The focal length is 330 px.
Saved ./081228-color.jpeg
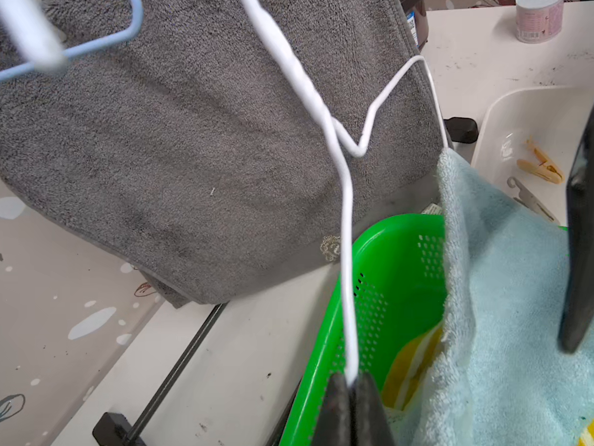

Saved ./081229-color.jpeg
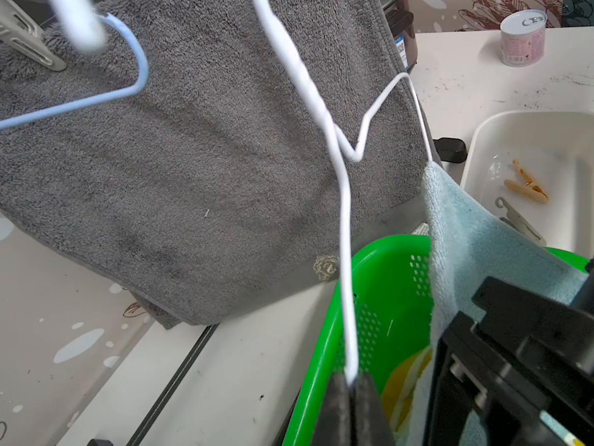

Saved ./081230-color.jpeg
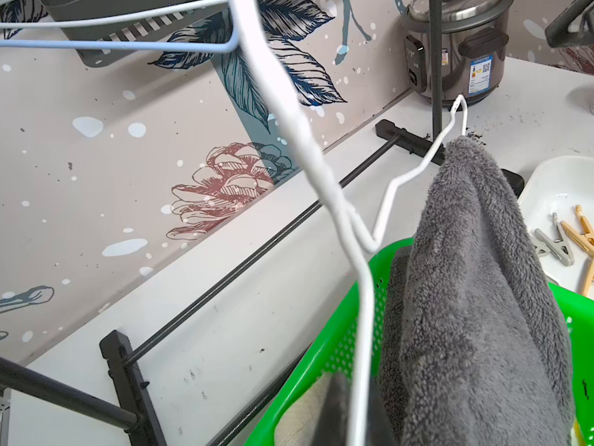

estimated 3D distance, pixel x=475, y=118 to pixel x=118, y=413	70.7 cm
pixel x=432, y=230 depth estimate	21.1 cm
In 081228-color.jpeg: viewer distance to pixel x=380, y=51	29.9 cm
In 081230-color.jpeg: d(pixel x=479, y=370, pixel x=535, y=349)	5.0 cm
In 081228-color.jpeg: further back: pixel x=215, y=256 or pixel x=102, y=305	pixel x=102, y=305
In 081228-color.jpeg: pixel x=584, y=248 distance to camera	9.6 cm
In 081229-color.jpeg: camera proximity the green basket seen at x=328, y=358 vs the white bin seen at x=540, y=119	the green basket
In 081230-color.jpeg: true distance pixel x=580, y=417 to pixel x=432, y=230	26.6 cm
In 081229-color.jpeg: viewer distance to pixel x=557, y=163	41.5 cm
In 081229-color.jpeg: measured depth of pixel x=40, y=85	29.0 cm
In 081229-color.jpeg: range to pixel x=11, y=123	29.3 cm
